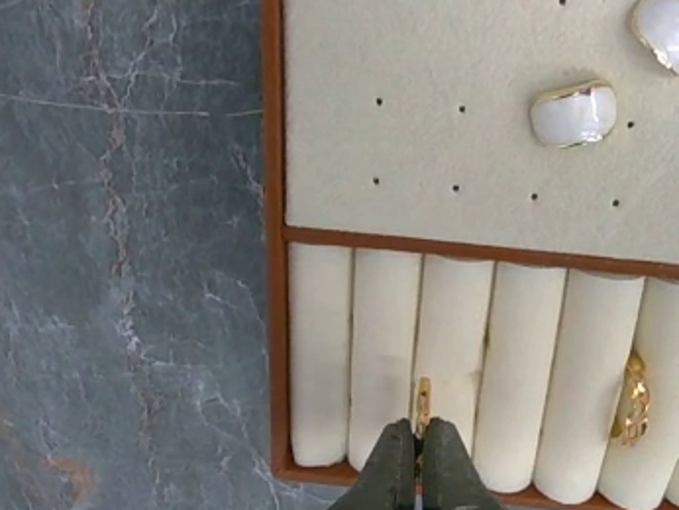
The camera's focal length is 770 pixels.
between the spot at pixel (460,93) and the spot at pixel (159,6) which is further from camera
spot at pixel (159,6)
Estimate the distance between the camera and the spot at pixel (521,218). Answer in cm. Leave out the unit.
14.0
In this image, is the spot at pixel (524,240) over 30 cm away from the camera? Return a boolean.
false
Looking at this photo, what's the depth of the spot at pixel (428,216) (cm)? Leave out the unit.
14.4
